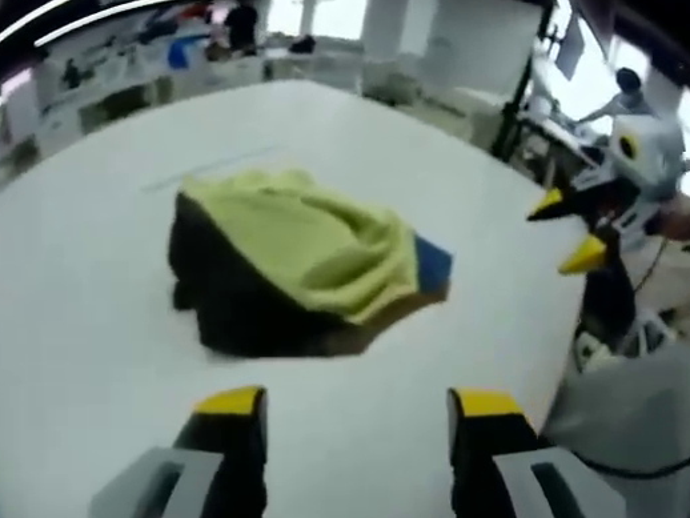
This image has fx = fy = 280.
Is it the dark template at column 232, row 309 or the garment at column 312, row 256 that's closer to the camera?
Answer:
The dark template is closest.
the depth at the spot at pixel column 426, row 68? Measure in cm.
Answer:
Approximately 394.9 cm.
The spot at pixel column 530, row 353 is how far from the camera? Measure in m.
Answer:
Estimated at 0.244 m.
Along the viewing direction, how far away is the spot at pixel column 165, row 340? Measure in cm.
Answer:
Around 20.9 cm.
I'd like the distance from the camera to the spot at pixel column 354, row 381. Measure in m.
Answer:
0.212 m.
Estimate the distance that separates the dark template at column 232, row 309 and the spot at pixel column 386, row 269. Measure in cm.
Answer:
Estimated: 15.3 cm.
